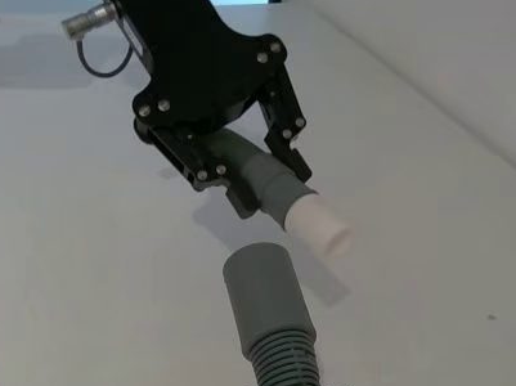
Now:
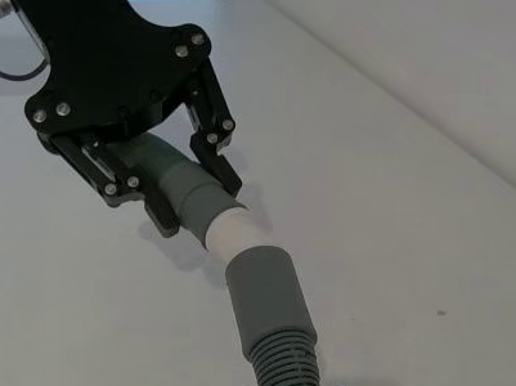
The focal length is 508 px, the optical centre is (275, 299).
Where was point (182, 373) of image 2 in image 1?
[237, 351]
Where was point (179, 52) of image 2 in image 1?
[260, 58]
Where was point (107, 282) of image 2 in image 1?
[168, 265]
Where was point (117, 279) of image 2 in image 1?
[177, 263]
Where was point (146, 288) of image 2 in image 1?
[203, 273]
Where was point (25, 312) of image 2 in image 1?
[93, 288]
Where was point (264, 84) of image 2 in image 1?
[311, 90]
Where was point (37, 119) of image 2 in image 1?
[142, 113]
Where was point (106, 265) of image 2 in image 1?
[166, 250]
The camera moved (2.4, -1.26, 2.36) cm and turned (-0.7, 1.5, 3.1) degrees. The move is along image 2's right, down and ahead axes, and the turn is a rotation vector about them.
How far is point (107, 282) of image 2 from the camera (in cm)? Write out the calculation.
Same point in image 1: (168, 265)
Lens distortion: small
Without the rotation = (168, 265) rotated by (0.7, -1.5, -3.1) degrees = (152, 265)
Shift in x = 152 − 107 = 45 px
Pixels from centre = 152 − 275 = -123 px
Depth = (focal length × move right − pixels from centre × move ahead) ÷ shift = (508 × 2.4 − (-123) × 2.36) ÷ 45 = (1219.2 − (-290.28)) ÷ 45 = 1509.48 ÷ 45 = 33.5 cm
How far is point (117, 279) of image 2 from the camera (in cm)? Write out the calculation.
Same point in image 1: (177, 263)
Lens distortion: small
Without the rotation = (177, 263) rotated by (0.7, -1.5, -3.1) degrees = (161, 262)
Shift in x = 161 − 117 = 44 px
Pixels from centre = 161 − 275 = -114 px
Depth = (focal length × move right − pixels from centre × move ahead) ÷ shift = (508 × 2.4 − (-114) × 2.36) ÷ 44 = (1219.2 − (-269.04)) ÷ 44 = 1488.24 ÷ 44 = 33.8 cm
